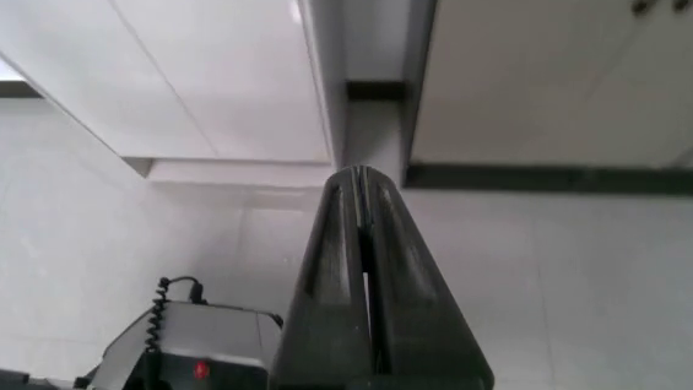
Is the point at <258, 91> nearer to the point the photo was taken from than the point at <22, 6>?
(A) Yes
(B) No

(B) No

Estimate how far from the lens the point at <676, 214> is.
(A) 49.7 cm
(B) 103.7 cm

(B) 103.7 cm

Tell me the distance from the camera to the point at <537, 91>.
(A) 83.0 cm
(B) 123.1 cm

(A) 83.0 cm

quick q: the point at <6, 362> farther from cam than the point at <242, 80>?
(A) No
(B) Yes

(B) Yes

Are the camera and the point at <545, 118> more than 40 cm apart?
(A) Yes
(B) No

(A) Yes

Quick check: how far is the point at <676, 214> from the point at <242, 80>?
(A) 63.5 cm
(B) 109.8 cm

(B) 109.8 cm

